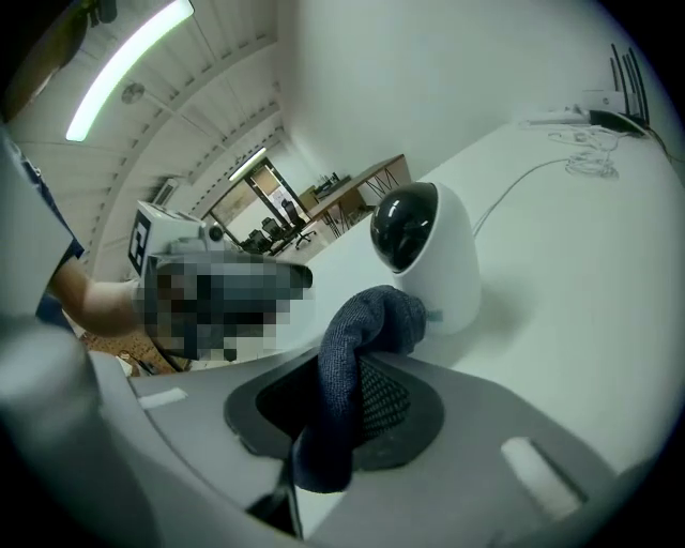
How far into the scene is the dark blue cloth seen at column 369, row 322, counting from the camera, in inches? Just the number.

3.6

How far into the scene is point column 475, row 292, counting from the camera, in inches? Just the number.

3.7

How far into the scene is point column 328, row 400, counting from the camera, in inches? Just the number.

3.0

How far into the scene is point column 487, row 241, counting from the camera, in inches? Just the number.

5.7

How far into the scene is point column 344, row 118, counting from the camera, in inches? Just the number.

53.0

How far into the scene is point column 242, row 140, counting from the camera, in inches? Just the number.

98.8

